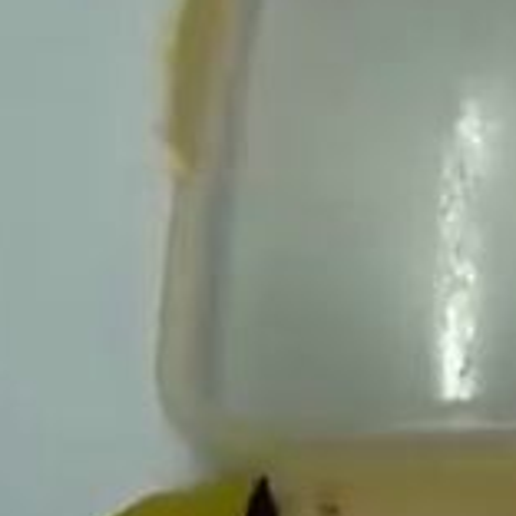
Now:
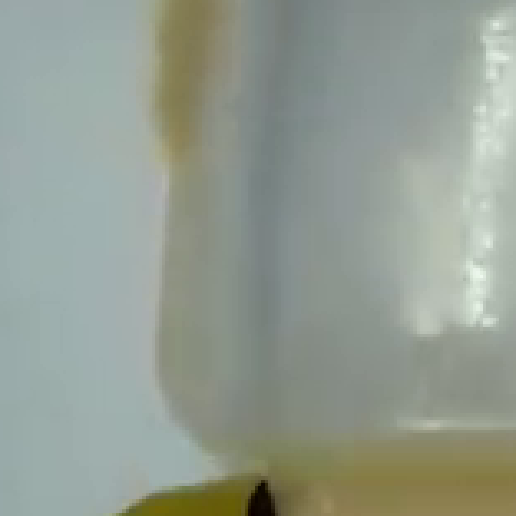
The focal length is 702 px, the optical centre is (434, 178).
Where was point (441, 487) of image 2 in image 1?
moved
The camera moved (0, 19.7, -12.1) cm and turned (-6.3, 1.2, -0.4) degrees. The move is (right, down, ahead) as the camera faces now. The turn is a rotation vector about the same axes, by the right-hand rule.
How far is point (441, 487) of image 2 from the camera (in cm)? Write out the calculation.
Same point in image 1: it moved, so can't triangulate
Depth by eye ≈ 11.7 cm
